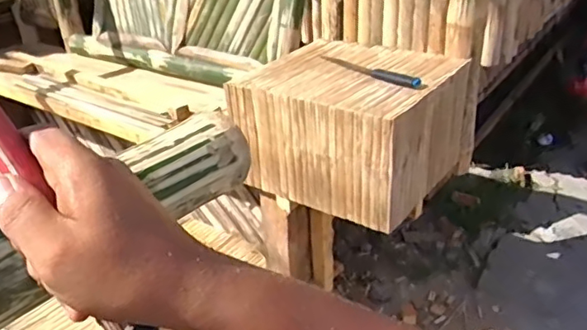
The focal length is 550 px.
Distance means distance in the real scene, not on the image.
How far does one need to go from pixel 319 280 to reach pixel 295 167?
0.534m

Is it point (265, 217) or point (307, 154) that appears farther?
point (265, 217)

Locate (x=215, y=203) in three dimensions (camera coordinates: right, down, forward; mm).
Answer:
(-297, 143, 2086)

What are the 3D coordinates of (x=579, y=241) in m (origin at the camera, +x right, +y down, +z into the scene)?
(1.229, 0.325, 2.420)

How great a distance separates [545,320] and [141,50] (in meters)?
1.878

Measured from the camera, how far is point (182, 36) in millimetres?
2172

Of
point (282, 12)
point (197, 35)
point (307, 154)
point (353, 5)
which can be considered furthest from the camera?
point (197, 35)

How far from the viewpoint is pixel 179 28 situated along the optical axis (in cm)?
218.1

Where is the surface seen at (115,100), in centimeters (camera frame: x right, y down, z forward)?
(-63.9, -23.5, 196.4)

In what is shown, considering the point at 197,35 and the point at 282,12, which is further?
the point at 197,35

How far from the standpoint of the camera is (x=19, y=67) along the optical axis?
2.375 meters

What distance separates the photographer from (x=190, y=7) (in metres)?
2.129

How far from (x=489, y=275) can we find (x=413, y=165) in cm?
122.7

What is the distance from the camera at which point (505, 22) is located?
2.169 m

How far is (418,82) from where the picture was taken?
1317mm

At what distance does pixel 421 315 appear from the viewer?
1979 mm

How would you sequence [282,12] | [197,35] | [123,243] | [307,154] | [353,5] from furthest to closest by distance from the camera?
[197,35]
[282,12]
[353,5]
[307,154]
[123,243]

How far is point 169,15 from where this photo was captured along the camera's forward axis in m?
2.203

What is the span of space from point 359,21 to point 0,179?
1.477 m

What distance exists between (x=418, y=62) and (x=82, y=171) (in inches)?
53.80

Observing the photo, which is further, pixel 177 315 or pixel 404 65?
pixel 404 65

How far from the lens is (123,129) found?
1.870 meters

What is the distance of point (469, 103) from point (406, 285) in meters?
0.870
